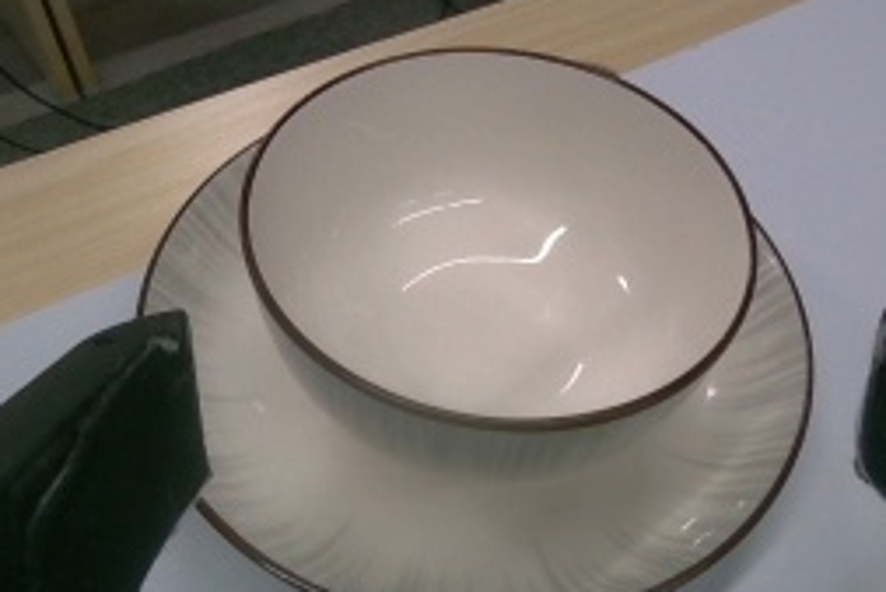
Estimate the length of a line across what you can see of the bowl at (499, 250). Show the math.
Actual size ≈ 11.2 cm
Edges: (251, 216), (747, 257)
Size in the image = √((747 - 251)² + (257 - 216)²) = 498 px
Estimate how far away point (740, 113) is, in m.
0.314
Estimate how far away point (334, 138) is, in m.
0.196
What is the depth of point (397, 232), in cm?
22.5
